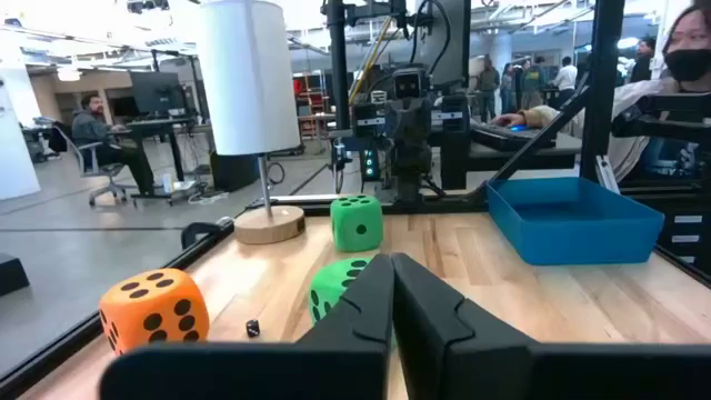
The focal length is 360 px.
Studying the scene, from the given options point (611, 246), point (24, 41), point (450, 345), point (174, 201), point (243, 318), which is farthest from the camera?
point (24, 41)

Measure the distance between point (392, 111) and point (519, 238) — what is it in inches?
10.76

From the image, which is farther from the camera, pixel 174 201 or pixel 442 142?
pixel 174 201

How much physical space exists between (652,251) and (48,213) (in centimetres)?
561.4

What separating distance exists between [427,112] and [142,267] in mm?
2848

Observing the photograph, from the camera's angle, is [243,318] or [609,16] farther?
[609,16]

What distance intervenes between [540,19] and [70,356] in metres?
5.387

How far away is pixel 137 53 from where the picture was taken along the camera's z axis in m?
5.282

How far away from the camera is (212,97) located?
61.0cm

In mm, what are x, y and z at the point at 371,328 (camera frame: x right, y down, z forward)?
(2, 22, 62)

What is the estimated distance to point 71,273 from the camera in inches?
105.80

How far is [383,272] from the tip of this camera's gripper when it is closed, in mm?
20

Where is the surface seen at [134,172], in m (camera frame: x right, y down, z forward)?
(-2.620, -0.358, 4.184)

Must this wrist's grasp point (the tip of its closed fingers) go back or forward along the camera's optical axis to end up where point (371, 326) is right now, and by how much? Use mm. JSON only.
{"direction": "back", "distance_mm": 47}

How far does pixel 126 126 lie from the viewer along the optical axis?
3.966 m

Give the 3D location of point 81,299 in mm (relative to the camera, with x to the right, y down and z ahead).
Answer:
(-1800, 624, 2313)

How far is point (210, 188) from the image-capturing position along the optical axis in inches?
184.98

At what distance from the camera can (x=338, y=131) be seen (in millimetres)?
1176

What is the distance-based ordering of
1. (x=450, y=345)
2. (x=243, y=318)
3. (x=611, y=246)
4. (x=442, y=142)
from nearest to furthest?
(x=450, y=345), (x=243, y=318), (x=611, y=246), (x=442, y=142)

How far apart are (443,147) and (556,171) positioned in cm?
33.3

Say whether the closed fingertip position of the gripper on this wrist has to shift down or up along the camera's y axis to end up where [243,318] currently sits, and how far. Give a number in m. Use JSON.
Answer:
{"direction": "down", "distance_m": 0.123}

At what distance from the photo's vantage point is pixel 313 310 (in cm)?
37.4

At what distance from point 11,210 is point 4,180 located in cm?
46.8

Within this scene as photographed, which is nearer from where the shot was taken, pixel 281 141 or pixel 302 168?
pixel 281 141

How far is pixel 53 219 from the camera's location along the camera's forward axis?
4.080 meters

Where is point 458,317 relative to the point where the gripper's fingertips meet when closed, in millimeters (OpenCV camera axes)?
(8, 2, -43)

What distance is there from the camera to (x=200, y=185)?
4549 millimetres
